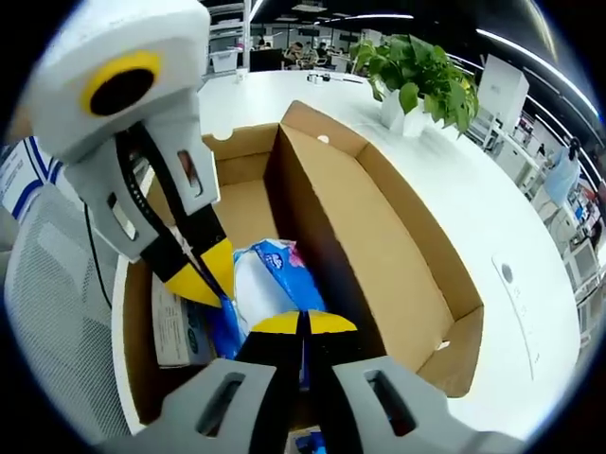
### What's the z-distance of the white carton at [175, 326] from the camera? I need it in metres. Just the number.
0.103

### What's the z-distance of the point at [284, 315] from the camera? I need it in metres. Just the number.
0.101

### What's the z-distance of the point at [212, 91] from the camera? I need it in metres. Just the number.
0.735

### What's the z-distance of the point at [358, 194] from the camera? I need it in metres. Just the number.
0.212

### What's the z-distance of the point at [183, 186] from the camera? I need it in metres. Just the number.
0.089

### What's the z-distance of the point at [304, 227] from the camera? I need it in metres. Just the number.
0.183

